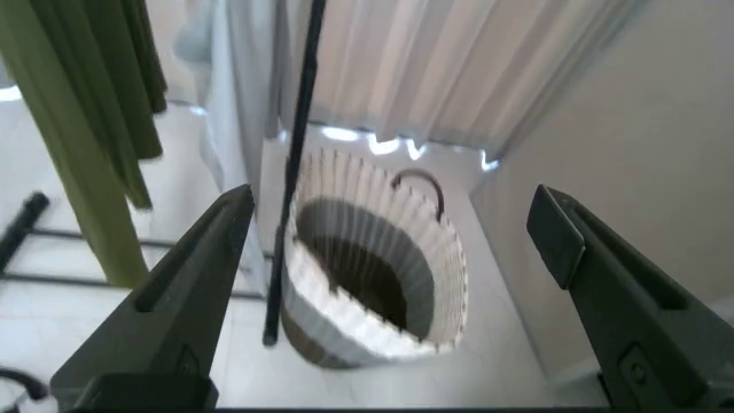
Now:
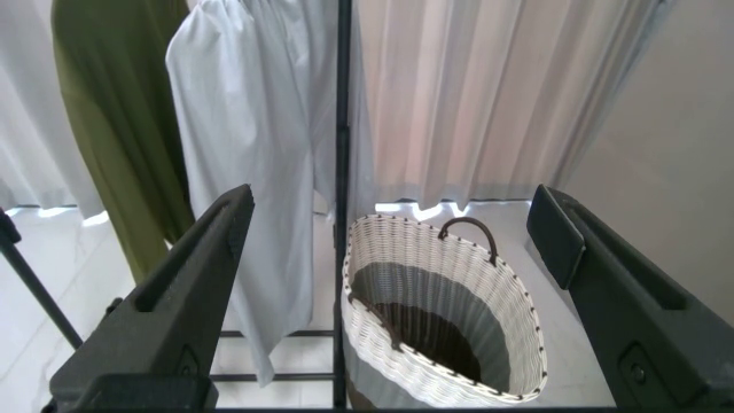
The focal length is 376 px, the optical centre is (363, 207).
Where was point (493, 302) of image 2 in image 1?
[431, 254]
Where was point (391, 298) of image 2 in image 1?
[335, 233]
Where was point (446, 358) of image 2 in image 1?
[377, 293]
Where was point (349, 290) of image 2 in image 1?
[294, 229]
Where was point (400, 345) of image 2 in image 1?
[337, 288]
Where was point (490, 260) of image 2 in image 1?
[435, 216]
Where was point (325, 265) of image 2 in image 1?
[272, 188]
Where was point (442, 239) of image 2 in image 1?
[393, 187]
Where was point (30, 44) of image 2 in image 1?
out of view
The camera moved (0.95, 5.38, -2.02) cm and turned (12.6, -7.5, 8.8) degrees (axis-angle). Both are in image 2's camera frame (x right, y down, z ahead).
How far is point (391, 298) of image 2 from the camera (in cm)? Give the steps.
In image 1: (335, 233)
Lens distortion: small
Without the rotation = (335, 233) rotated by (-12.6, 7.5, -8.8) degrees = (395, 319)
Shift in y = 319 − 298 = 21 px
Pixels from centre = 319 − 207 = 112 px
Depth = (focal length × move down − pixels from centre × move ahead) / shift = (376 × 5.38 − 112 × (-2.02)) / 21 = (2022.88 − (-226.24)) / 21 = 2249.12 / 21 = 107.1 cm
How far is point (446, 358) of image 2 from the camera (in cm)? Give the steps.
In image 1: (377, 293)
Lens distortion: small
Without the rotation = (377, 293) rotated by (-12.6, 7.5, -8.8) degrees = (451, 381)
Shift in y = 381 − 358 = 23 px
Pixels from centre = 381 − 207 = 174 px
Depth = (focal length × move down − pixels from centre × move ahead) / shift = (376 × 5.38 − 174 × (-2.02)) / 23 = (2022.88 − (-351.48)) / 23 = 2374.36 / 23 = 103.2 cm
